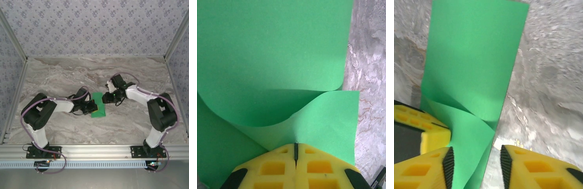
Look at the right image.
please estimate depth for the sheet at (474, 59)
=> approximately 141 mm
Looking through the wrist camera, do I go up or down to face the sheet at (474, 59) head-on?
=> up
